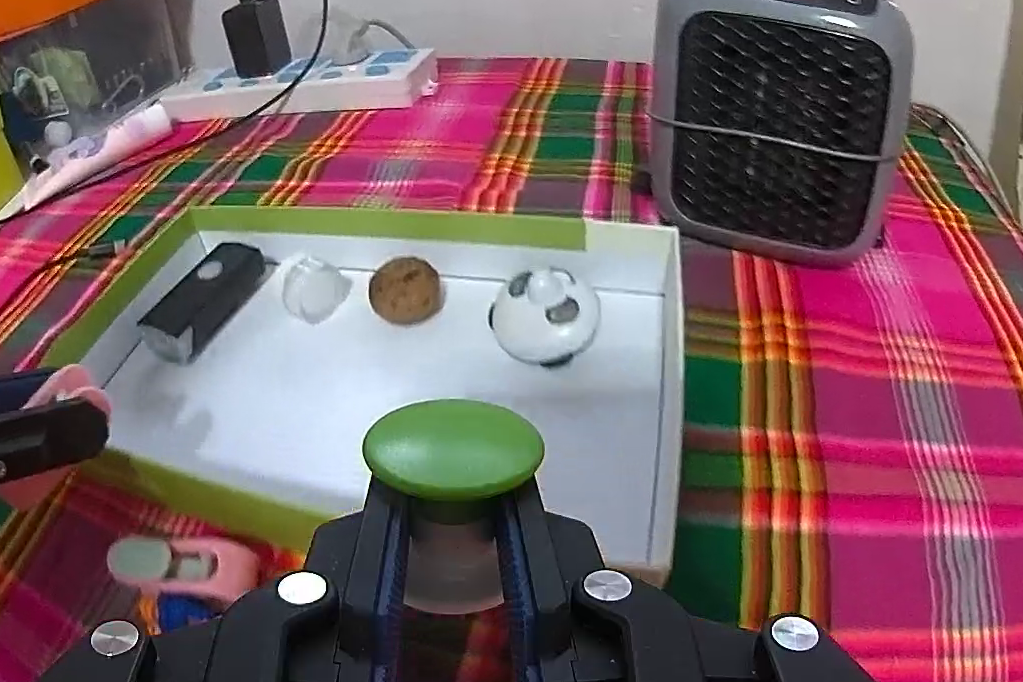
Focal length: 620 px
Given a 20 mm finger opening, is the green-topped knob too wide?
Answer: Yes
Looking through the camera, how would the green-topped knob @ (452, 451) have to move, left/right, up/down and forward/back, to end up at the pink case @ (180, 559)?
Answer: 83 mm left / 51 mm down / 59 mm forward
